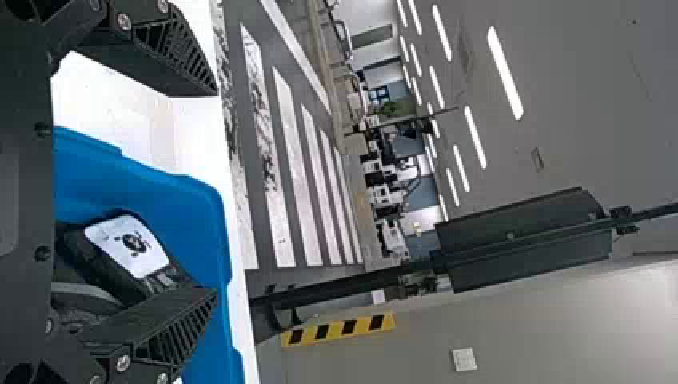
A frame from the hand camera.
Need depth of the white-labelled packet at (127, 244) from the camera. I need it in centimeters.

32.5 centimeters

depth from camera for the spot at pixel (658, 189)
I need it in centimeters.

231.5 centimeters

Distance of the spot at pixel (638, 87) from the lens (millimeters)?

2265 millimeters

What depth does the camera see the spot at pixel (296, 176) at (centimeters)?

371.1 centimeters

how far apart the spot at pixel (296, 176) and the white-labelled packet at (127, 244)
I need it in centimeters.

340.6 centimeters

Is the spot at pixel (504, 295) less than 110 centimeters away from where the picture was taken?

no

